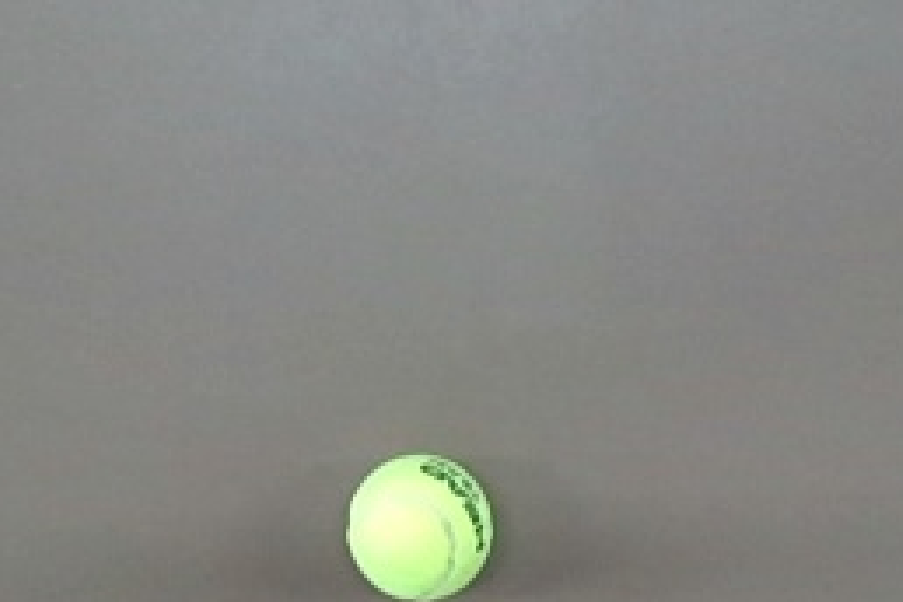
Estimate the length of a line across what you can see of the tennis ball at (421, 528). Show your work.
Real size ≈ 6.6 cm
Endpoints: (348, 528), (495, 528)
Apparent size = 495 - 348 = 147 px
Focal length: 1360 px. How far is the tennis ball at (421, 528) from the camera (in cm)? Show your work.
Distance = focal length * real size / apparent size = 1360 * 6.6 / 147 = 61.1 cm
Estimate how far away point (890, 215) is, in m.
0.638
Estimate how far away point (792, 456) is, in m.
0.650
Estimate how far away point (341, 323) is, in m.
0.647
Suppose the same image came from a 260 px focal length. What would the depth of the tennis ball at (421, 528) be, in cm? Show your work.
Distance = focal length * real size / apparent size = 260 * 6.6 / 147 = 11.7 cm
